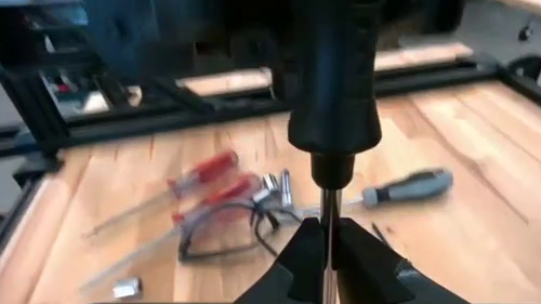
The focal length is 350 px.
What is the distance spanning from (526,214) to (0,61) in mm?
428

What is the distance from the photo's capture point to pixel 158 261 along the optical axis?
34.9 centimetres

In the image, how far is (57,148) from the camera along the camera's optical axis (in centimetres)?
53.4

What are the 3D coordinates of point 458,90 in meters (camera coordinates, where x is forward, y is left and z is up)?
(0.575, -0.319, 0.105)

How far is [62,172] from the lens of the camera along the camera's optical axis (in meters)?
0.49

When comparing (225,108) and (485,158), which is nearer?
(485,158)

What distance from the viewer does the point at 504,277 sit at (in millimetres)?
287

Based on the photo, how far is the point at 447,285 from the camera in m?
0.29

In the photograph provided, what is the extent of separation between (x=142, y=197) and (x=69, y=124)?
223 mm

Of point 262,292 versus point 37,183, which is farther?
point 37,183

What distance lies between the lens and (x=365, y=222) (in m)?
0.36

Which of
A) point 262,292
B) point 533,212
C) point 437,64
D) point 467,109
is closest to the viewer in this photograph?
point 262,292

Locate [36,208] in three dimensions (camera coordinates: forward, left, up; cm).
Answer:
(43.6, 28.1, -6.8)

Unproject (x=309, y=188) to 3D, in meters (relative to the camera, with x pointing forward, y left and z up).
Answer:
(0.411, -0.047, -0.044)

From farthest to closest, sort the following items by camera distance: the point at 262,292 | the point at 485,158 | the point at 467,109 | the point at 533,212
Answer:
the point at 467,109, the point at 485,158, the point at 533,212, the point at 262,292

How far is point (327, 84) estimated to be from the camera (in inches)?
3.18

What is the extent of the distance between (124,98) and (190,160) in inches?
9.20

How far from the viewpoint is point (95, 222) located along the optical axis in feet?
1.33

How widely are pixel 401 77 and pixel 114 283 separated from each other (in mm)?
528

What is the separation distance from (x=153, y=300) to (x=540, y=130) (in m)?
0.53

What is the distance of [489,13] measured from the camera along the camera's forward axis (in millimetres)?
3427
